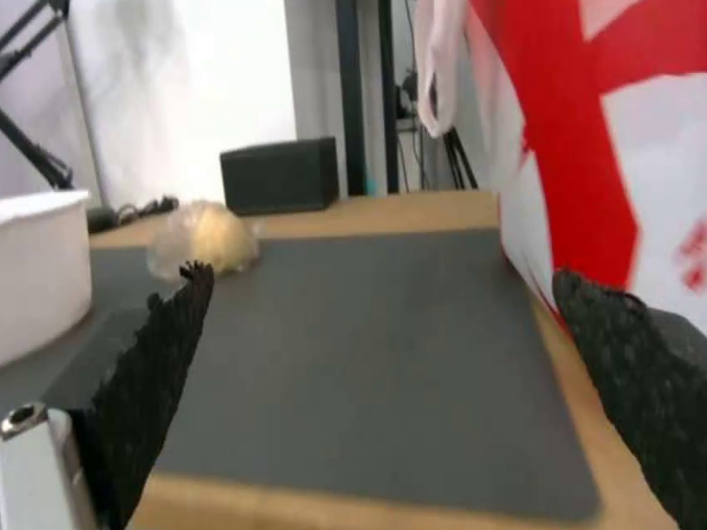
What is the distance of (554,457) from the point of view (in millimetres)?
188

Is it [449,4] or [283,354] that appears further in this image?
[283,354]

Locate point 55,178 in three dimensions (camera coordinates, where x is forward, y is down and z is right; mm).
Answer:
(824, -134, -611)

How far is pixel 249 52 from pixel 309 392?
729 millimetres

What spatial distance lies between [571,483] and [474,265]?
0.251m

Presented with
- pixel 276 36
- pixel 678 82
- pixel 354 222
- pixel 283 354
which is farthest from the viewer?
pixel 276 36

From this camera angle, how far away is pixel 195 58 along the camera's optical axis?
0.876m

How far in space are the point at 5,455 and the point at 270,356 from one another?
24.1 centimetres

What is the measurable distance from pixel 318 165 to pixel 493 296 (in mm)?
450

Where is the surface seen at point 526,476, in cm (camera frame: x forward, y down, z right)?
(18.1, 7.2, 7.8)

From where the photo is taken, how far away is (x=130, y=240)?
71.9 centimetres

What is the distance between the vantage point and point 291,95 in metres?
0.844

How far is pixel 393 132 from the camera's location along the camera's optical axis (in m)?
1.432

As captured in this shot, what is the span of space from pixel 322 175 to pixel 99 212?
49.2 centimetres

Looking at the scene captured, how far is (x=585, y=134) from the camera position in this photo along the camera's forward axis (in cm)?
18.7

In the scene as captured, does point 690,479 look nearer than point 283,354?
Yes

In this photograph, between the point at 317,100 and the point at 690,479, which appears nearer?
the point at 690,479

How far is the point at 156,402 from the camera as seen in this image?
3.61 inches

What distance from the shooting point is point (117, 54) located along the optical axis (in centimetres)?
92.0

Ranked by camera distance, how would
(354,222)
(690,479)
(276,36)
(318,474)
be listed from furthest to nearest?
(276,36)
(354,222)
(318,474)
(690,479)

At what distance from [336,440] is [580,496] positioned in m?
0.114

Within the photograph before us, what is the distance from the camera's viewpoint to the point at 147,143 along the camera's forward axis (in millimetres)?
954

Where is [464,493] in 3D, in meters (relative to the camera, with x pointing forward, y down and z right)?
(0.177, 0.076, 0.049)
